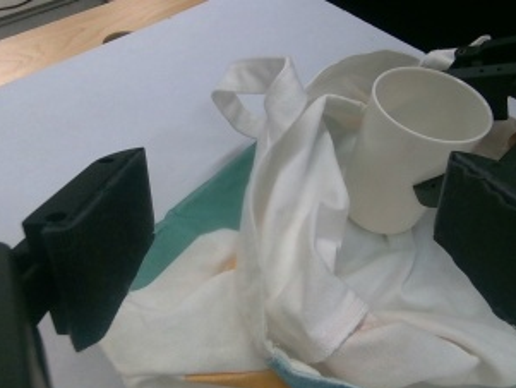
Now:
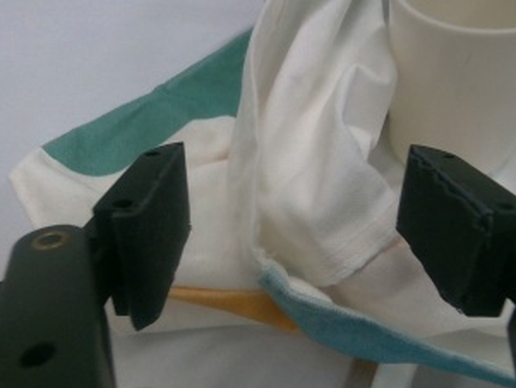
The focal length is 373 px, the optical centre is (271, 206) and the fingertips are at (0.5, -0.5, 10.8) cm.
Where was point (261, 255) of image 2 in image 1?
[269, 345]
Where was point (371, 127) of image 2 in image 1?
[334, 238]
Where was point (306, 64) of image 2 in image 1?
[285, 200]
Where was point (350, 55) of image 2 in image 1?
[315, 186]
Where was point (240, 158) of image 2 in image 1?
[247, 275]
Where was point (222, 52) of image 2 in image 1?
[215, 178]
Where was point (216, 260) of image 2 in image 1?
[234, 349]
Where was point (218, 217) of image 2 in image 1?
[231, 315]
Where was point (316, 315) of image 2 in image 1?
[310, 385]
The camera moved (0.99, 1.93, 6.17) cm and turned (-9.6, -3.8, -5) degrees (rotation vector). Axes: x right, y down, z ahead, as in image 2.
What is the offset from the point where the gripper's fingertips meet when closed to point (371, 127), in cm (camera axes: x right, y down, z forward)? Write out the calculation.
Same point in image 1: (334, 238)
Lens distortion: small
With the camera's turn undone = (334, 238) rotated by (9.6, 3.8, 5) degrees = (359, 182)
Parallax in y = 182 - 127 = 55 px
Pixels from centre = 182 - 206 = -24 px
Depth = (focal length * move down - pixels from centre * move ahead) / parallax = (373 * 1.93 - (-24) * 6.17) / 55 = (719.89 - (-148.08)) / 55 = 867.97 / 55 = 15.8 cm
Right of the camera = (x - centre x) * depth / focal length = (371 - 271) * 15.8 / 373 = 4.2 cm
Down from the camera = (y - centre y) * depth / focal length = (127 - 206) * 15.8 / 373 = -3.3 cm
From the fingertips = (right, down, depth) - fingertips = (4.2, -3.3, 15.8) - (0.5, -0.5, 10.8) = (3.7, -2.8, 5.0) cm
Between the fingers? no
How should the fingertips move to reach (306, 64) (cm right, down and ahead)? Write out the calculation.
Same point in image 1: (285, 200)
Lens distortion: small
With the camera's turn undone = (285, 200) rotated by (9.6, 3.8, 5) degrees = (314, 139)
Parallax in y = 139 - 64 = 75 px
Pixels from centre = 139 - 206 = -67 px
Depth = (focal length * move down - pixels from centre * move ahead) / parallax = (373 * 1.93 - (-67) * 6.17) / 75 = (719.89 - (-413.39)) / 75 = 1133.28 / 75 = 15.1 cm
Right of the camera = (x - centre x) * depth / focal length = (306 - 271) * 15.1 / 373 = 1.4 cm
Down from the camera = (y - centre y) * depth / focal length = (64 - 206) * 15.1 / 373 = -5.7 cm
From the fingertips = (right, down, depth) - fingertips = (1.4, -5.7, 15.1) - (0.5, -0.5, 10.8) = (0.9, -5.2, 4.3) cm
Between the fingers? no
